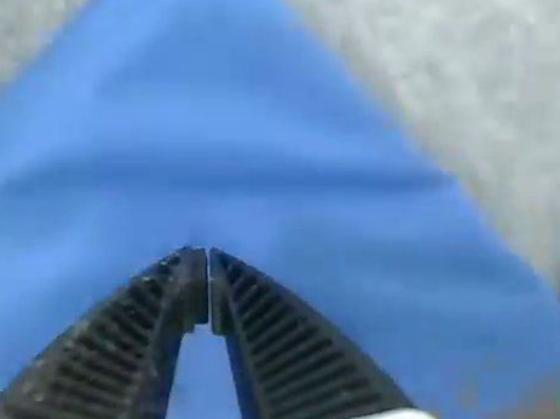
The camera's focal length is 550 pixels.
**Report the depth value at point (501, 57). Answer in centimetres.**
17.4 centimetres or so.

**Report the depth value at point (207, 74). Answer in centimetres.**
15.5 centimetres or so.

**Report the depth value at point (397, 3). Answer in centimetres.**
16.5 centimetres or so.

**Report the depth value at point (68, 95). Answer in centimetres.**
15.0 centimetres or so.

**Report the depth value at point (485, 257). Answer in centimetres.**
18.0 centimetres or so.

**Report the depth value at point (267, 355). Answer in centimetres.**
9.9 centimetres or so.

